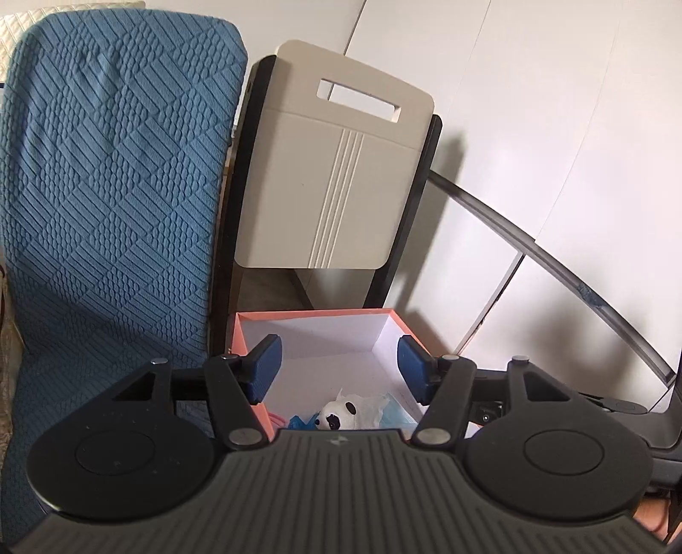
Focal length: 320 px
The dark rail at [532, 247] is at a depth of 19.2in.
As for the blue face mask at [394, 416] and the blue quilted cushion at [114, 191], the farther away is the blue face mask.
Comparing how far the small panda plush at [338, 416] and the white crumpled tissue at [371, 403] are from the camera, the farther is the white crumpled tissue.
The small panda plush at [338, 416] and the blue face mask at [394, 416] sit about 5.7in from each other.
The white crumpled tissue at [371, 403] and the dark rail at [532, 247] sit about 15.2in from each other.
